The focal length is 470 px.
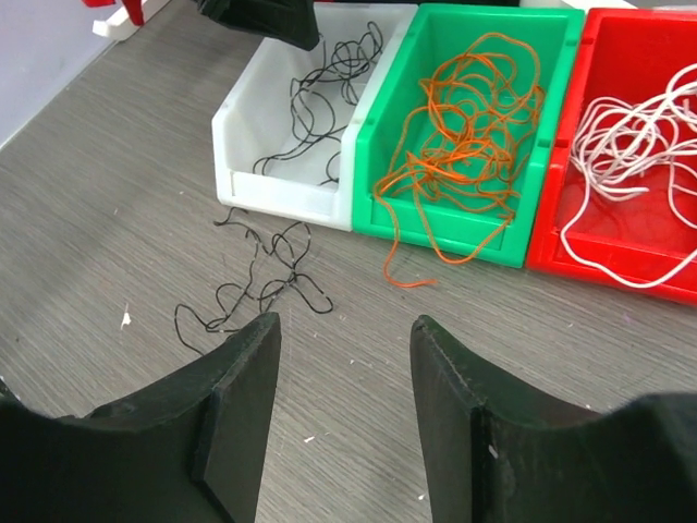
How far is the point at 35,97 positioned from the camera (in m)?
0.588

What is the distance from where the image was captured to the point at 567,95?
0.291 meters

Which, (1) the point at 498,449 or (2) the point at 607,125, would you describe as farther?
(2) the point at 607,125

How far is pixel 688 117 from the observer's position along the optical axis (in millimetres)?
323

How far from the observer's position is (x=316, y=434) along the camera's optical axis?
30.8 centimetres

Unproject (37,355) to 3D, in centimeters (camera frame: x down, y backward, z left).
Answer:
(7.9, -39.4, 26.2)

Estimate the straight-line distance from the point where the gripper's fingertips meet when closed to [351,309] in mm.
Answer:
196

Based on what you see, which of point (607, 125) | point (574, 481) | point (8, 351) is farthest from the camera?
point (8, 351)

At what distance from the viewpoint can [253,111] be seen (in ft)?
1.263

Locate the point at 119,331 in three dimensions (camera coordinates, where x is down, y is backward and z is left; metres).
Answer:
(0.058, -0.385, 0.188)

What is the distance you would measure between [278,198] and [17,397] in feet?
0.881

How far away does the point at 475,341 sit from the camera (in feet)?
1.021

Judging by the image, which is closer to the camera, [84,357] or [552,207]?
[552,207]

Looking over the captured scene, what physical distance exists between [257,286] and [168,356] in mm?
87

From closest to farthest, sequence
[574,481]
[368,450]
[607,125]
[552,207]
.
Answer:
[574,481], [552,207], [368,450], [607,125]

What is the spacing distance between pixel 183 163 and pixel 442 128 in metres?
0.251

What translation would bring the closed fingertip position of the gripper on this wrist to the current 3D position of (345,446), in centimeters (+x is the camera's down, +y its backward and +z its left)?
(9.8, -15.1, 0.0)

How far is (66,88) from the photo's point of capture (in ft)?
1.899

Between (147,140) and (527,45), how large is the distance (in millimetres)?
373

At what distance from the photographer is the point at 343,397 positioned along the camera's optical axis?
0.315m

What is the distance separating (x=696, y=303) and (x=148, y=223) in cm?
42.2

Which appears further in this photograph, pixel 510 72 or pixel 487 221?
pixel 510 72

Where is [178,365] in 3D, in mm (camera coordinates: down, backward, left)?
(79, -357, 129)

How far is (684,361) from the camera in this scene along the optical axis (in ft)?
0.903

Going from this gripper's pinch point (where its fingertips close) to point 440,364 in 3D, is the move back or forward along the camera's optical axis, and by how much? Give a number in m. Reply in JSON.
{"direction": "back", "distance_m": 0.049}

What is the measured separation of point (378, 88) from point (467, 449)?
300 millimetres

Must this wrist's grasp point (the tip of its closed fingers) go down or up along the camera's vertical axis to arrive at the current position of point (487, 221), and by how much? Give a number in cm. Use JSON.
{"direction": "up", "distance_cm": 4.5}
